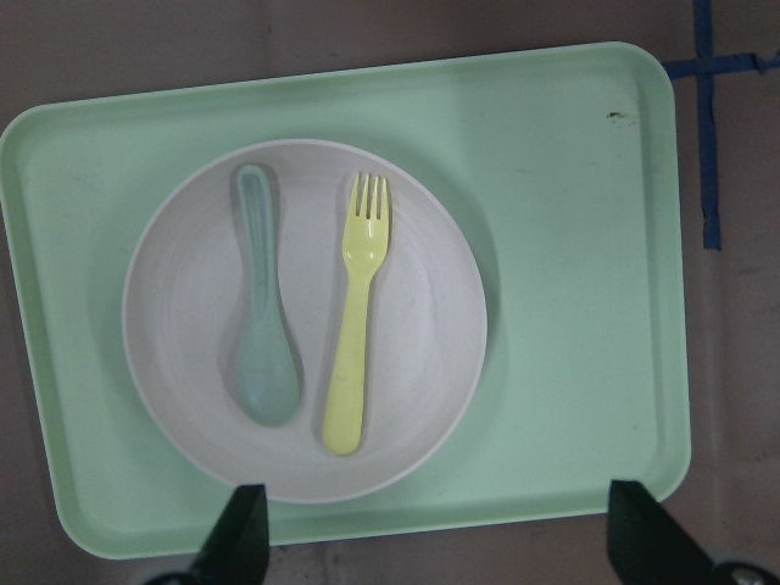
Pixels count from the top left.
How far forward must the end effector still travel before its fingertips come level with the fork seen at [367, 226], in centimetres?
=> Approximately 17 centimetres.
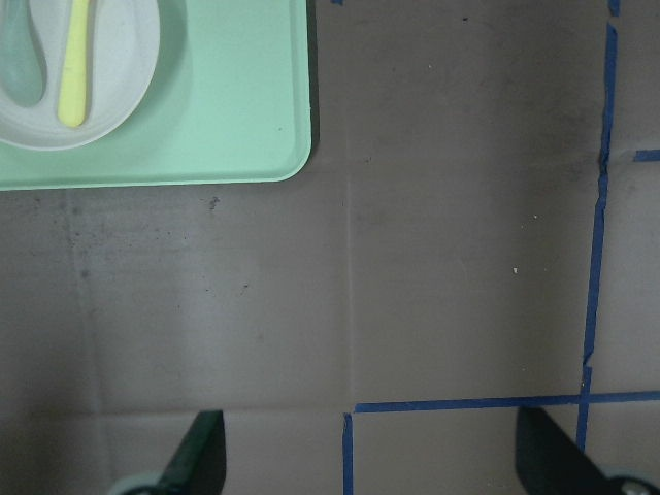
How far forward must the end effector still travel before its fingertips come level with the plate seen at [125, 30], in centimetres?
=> Approximately 26 centimetres.
